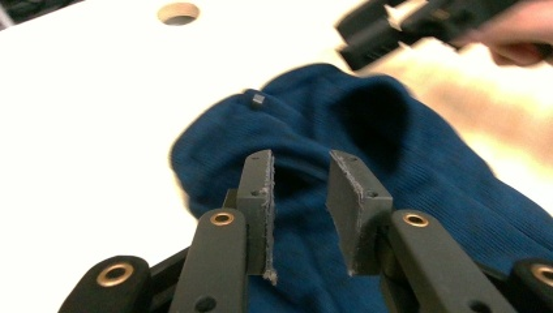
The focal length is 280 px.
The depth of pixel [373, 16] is 0.21 m.
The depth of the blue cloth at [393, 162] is 0.20 m.
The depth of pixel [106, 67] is 0.26 m.
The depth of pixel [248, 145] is 0.18 m.
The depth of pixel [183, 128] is 0.23 m.
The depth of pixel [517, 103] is 0.27 m.
